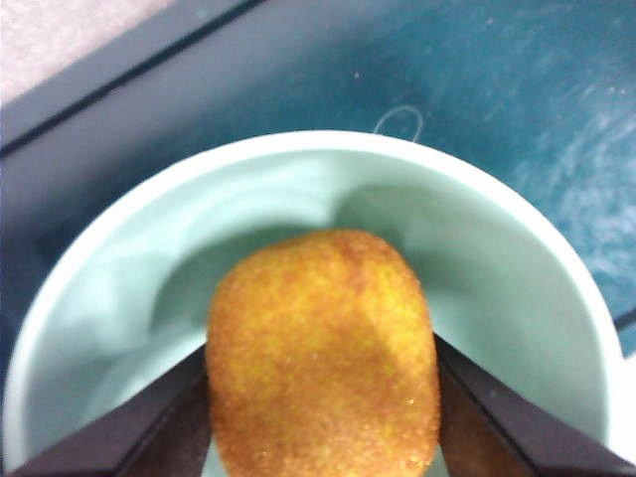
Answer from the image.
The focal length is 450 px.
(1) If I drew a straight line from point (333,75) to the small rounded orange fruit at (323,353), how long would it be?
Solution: Measured in 3D, the distance from point (333,75) to the small rounded orange fruit at (323,353) is 86mm.
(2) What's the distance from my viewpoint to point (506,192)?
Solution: Seen from the camera, point (506,192) lies at a depth of 87mm.
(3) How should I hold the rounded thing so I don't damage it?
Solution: Gently, without squeezing hard.
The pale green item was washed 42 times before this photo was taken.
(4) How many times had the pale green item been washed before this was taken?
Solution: It had been washed 42 times.
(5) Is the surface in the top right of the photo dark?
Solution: Yes, it's dark.
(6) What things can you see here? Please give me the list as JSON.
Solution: ["pale green bowl", "rounded orange-yellow speckled object", "dark gripper fingers", "dark teal surface"]
